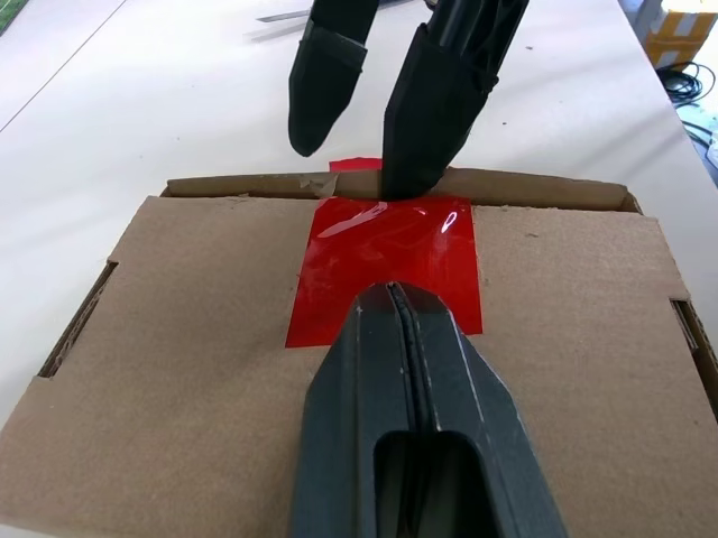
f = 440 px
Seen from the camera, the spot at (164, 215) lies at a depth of 13.3 cm.
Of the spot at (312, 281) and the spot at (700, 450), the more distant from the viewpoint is the spot at (312, 281).
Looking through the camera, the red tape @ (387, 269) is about 11.1 cm away.
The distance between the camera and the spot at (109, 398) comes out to 9.6 cm.
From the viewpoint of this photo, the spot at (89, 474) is 8.4 cm away.
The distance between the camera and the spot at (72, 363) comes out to 10.2 cm.
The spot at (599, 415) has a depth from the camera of 8.5 cm.
